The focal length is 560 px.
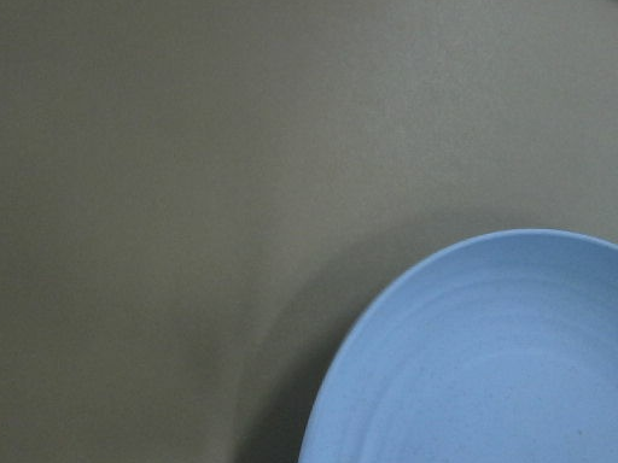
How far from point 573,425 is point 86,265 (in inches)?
8.22

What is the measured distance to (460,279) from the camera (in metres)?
0.23

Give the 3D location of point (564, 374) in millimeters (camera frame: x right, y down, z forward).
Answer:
(110, 62, 240)

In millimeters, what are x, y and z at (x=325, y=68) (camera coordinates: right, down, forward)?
(7, -73, 252)

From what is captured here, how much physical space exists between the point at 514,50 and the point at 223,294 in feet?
0.62

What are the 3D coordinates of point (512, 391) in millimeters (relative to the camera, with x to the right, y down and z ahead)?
(85, 67, 232)

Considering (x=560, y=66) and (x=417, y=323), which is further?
(x=560, y=66)

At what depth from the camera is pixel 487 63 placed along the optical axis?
0.28 m

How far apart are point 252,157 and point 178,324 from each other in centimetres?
7.4

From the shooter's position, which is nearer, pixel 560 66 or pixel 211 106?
pixel 211 106

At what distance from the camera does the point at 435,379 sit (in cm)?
22.3

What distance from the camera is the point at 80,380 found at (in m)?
0.20

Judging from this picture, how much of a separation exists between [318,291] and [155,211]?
71mm

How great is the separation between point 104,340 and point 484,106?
199 mm

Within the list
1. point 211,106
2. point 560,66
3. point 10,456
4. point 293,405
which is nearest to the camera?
point 10,456

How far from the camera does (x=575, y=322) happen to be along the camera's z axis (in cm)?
24.1

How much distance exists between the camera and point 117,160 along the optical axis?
217mm

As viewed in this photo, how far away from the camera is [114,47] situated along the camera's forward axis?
228 mm

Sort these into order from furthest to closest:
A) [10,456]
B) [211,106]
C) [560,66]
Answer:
[560,66] > [211,106] > [10,456]

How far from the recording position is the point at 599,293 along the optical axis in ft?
0.78

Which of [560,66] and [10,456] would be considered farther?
[560,66]

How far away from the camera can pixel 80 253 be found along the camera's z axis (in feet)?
0.67

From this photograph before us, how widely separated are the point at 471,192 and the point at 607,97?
103mm
